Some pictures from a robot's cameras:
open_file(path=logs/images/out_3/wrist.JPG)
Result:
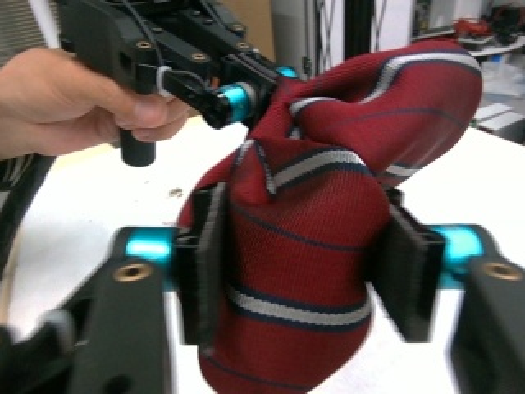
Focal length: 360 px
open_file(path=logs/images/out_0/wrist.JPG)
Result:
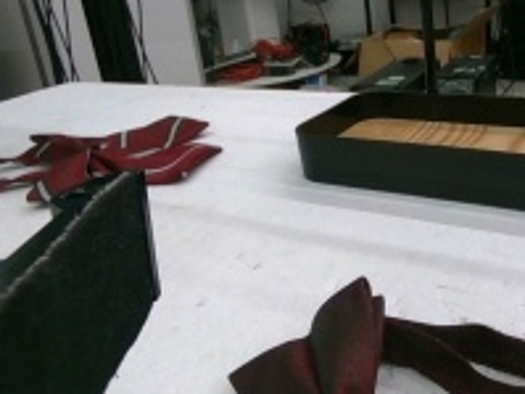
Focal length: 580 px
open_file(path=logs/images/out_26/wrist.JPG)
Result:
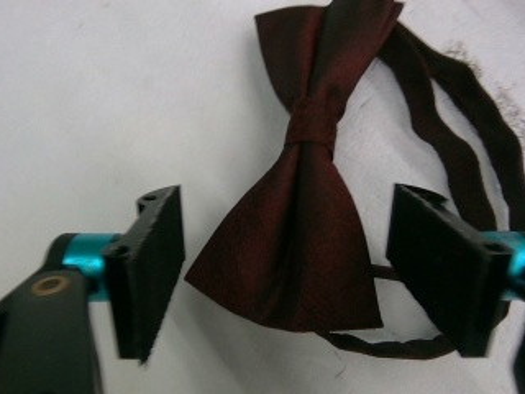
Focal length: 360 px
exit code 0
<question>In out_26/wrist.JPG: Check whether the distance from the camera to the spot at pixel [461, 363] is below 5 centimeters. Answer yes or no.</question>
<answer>No.</answer>
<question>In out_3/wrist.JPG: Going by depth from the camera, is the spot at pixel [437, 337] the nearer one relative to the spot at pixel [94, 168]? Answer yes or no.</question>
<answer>Yes.</answer>
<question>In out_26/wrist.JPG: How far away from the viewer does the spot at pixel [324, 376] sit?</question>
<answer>Roughly 11.9 centimeters.</answer>
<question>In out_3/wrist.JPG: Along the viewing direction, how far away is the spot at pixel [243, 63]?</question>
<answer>Roughly 15.2 centimeters.</answer>
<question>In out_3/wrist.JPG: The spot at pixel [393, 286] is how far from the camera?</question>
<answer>Roughly 7.9 centimeters.</answer>
